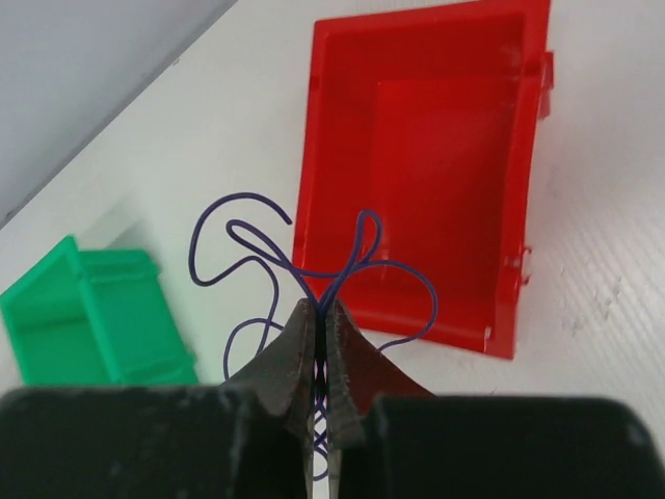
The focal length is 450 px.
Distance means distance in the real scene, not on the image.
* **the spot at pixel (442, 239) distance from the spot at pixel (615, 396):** 13 cm
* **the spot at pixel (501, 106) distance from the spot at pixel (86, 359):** 42 cm
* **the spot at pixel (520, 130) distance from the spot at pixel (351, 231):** 12 cm
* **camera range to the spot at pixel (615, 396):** 26 cm
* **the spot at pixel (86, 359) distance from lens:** 42 cm
